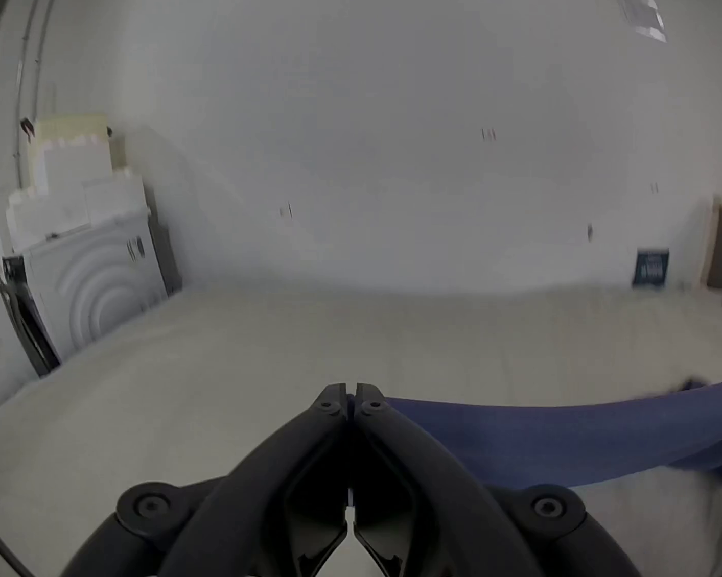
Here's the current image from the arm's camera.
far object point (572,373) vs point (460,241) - Point (460,241)
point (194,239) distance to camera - 41.8 inches
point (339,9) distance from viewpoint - 23.3 inches
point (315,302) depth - 32.6 inches
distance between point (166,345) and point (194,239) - 23.3 inches
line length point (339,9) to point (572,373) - 43.8 inches
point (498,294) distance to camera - 31.1 inches
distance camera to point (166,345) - 24.6 inches
